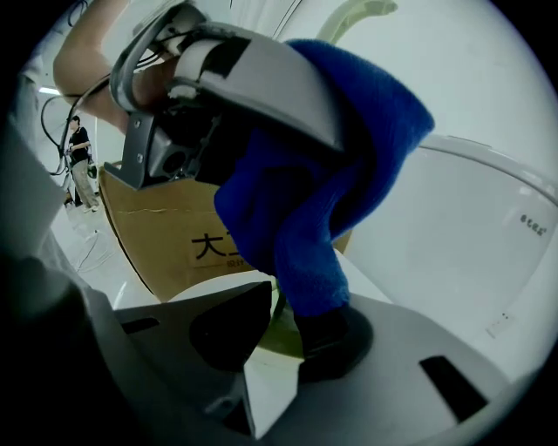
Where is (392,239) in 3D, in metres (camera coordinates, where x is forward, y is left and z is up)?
(0.216, -0.226, -0.040)

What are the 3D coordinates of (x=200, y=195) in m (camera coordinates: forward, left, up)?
(0.261, 0.177, 0.054)

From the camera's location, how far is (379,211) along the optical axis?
24.4 cm

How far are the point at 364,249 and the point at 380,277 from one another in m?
0.075

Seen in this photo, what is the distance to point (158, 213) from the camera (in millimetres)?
239

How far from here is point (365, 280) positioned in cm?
23.5

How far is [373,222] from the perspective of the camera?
26.0 centimetres

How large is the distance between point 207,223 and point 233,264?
0.467ft

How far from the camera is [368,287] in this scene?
8.76 inches

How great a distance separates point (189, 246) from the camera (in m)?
0.293

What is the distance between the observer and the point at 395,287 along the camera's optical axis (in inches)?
7.84

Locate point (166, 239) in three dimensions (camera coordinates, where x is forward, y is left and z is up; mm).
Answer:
(265, 282, -50)

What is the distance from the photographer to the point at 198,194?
0.848ft

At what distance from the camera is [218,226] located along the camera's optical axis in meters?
0.305

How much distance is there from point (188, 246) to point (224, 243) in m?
0.093
